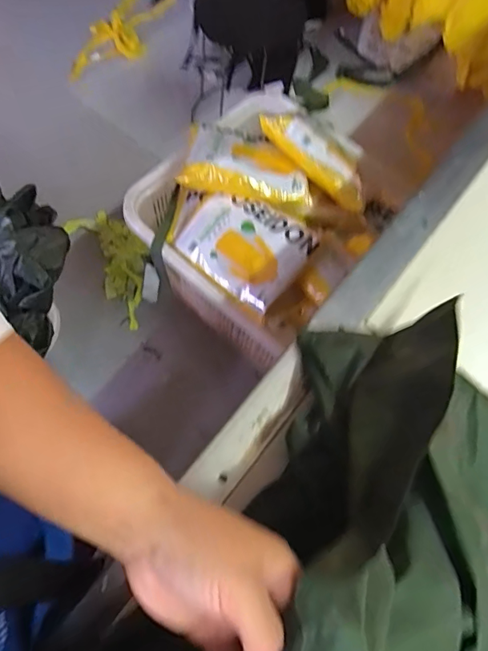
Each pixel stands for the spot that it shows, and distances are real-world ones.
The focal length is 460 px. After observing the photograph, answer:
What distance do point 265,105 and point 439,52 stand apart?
1.017m

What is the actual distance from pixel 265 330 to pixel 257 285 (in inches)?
4.64

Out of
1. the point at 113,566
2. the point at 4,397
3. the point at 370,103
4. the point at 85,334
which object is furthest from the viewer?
the point at 370,103

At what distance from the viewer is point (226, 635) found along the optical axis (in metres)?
0.262

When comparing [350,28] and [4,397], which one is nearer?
[4,397]

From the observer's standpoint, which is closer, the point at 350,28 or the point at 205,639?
the point at 205,639

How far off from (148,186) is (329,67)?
1.419 m

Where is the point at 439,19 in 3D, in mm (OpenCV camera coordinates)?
(735, -1156, 1732)

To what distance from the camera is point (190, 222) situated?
1091mm

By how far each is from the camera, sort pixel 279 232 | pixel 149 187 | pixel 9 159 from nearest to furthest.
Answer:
pixel 279 232 < pixel 149 187 < pixel 9 159

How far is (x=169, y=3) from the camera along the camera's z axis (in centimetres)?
207.1

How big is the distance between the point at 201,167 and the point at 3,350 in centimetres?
85.4

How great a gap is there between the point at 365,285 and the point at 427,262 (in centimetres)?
9.5

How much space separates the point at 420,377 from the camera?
0.407 metres

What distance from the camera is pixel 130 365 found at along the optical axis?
1.395 meters

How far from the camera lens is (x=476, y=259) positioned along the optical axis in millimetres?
607

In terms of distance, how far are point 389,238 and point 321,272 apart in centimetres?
40.4

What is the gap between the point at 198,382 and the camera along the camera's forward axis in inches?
54.53

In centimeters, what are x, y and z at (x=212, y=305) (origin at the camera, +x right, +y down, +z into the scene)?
(-7.9, -5.1, 112.8)

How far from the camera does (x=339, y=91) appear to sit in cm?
203.5

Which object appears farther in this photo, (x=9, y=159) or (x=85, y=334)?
(x=9, y=159)

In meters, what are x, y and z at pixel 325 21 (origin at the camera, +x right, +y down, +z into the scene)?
(0.401, -1.513, 2.266)
